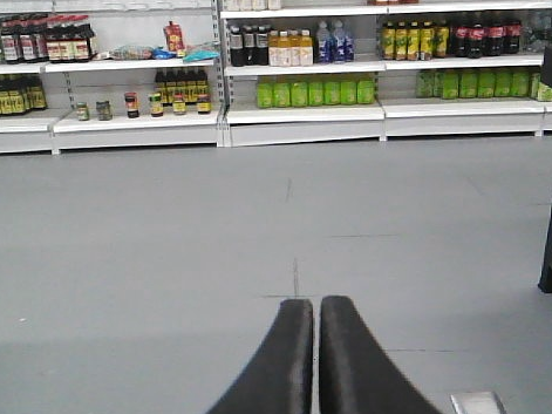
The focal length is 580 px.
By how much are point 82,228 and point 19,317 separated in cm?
62.0

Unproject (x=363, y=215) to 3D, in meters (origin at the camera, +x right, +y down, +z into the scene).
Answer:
(0.359, 0.034, 2.352)

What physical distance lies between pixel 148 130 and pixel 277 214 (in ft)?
3.79

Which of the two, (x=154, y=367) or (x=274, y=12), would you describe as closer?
(x=154, y=367)

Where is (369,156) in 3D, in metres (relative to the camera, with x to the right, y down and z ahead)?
(0.490, -0.264, 3.001)

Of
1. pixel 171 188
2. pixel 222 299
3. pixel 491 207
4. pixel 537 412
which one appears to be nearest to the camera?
pixel 537 412

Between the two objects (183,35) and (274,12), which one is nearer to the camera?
(274,12)

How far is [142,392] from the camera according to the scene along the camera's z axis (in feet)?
4.87

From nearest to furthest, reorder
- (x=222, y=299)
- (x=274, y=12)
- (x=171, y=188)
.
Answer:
(x=222, y=299) → (x=171, y=188) → (x=274, y=12)

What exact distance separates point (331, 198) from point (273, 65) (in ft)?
3.29

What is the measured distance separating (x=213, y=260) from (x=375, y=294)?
603 mm

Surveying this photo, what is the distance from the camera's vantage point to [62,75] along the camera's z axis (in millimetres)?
3441

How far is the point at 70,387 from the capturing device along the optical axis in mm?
1522

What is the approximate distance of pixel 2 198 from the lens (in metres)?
2.73

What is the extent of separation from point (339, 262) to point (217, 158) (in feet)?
4.17

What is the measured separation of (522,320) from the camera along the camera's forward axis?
1.64 metres

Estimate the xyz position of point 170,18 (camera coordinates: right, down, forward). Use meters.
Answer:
(-0.600, -1.080, 3.343)

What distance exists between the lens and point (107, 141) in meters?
3.24

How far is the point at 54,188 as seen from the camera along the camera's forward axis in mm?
2818

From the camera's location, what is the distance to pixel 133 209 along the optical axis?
2540mm

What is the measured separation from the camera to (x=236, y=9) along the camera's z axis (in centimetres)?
302.0

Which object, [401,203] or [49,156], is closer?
[401,203]

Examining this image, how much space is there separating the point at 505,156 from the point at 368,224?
1.08 m
